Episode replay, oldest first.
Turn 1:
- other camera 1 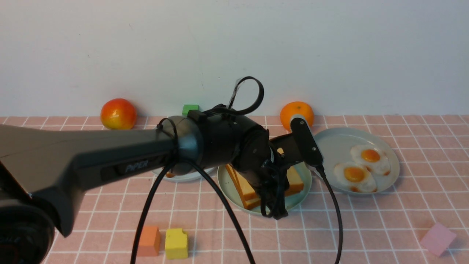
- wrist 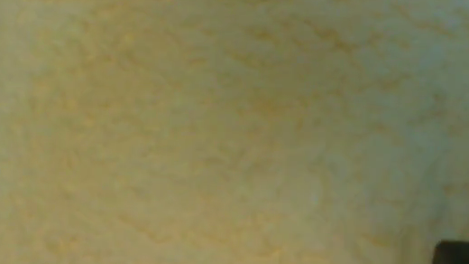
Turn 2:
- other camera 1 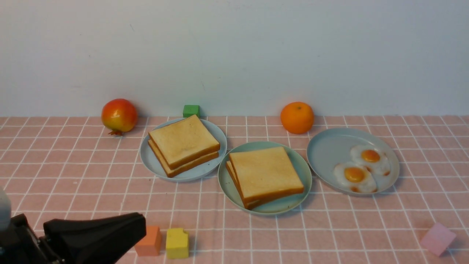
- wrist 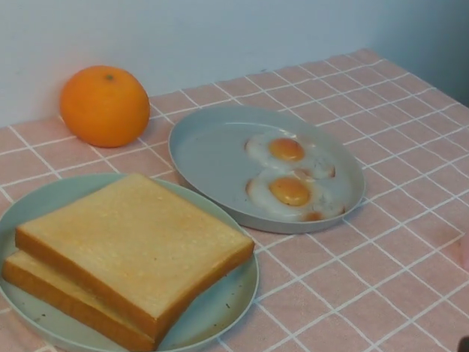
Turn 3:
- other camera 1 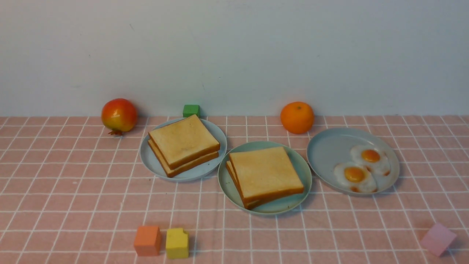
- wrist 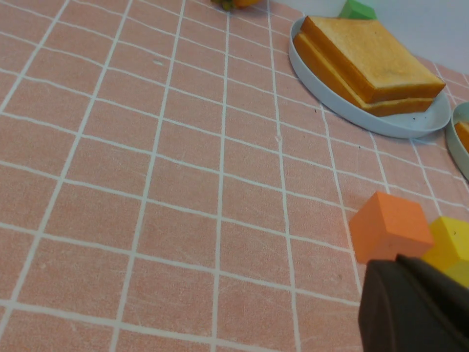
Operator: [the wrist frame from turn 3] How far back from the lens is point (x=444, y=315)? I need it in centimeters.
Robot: 8.6 cm
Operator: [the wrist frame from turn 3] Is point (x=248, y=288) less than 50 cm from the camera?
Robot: yes
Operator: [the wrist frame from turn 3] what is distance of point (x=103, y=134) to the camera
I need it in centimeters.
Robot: 32.6 cm
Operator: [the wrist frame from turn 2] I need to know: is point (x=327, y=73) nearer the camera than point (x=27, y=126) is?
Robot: no
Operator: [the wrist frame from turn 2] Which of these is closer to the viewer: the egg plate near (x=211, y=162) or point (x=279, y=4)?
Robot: the egg plate near (x=211, y=162)
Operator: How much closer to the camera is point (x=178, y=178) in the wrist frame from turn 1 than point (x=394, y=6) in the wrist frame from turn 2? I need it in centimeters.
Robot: 82.1 cm
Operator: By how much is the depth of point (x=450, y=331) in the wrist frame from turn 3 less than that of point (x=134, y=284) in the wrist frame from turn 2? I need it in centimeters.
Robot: 38.1 cm
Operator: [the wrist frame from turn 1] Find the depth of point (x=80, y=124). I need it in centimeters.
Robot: 14.9 cm
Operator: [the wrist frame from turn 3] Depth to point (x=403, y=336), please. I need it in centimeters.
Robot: 8.0 cm
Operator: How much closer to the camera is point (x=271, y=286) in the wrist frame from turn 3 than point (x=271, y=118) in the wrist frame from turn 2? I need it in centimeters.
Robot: 48.5 cm
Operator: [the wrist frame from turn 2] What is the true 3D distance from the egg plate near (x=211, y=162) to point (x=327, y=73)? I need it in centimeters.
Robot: 33.8 cm
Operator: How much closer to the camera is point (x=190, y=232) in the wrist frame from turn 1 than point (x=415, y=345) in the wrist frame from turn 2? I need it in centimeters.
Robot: 42.8 cm
